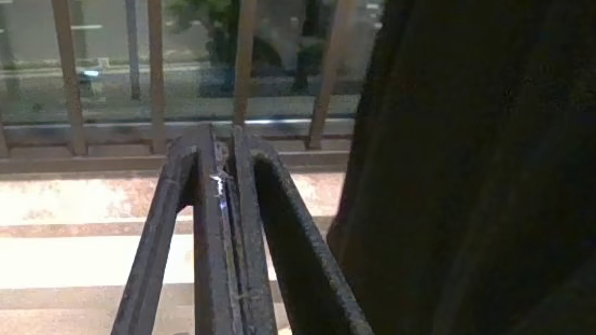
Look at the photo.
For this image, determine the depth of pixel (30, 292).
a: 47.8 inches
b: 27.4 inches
a
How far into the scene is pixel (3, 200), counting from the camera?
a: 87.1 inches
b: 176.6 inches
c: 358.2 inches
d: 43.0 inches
d
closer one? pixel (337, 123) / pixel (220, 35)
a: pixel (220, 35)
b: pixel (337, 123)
a
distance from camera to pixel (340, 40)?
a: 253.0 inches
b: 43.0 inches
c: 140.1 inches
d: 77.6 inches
b
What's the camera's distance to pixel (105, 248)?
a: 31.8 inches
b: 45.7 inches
b
